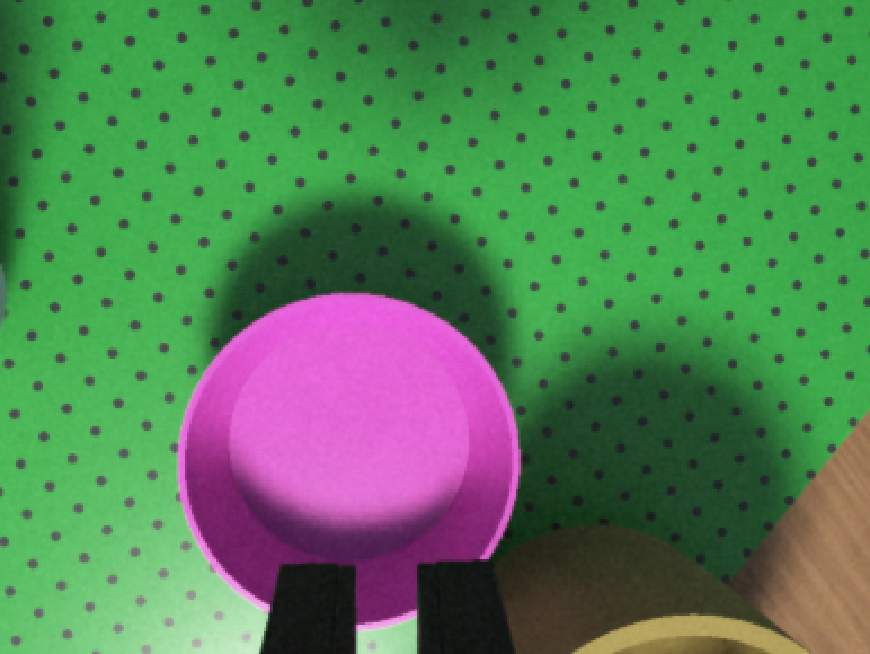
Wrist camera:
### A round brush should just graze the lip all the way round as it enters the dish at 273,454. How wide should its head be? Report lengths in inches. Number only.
2.9

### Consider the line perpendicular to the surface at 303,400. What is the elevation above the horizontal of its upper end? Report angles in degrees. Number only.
90

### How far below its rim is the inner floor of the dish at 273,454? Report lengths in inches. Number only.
1.1

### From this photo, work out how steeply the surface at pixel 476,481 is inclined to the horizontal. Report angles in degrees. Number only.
68

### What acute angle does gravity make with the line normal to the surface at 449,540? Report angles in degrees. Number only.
71

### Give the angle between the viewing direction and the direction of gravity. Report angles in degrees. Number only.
6

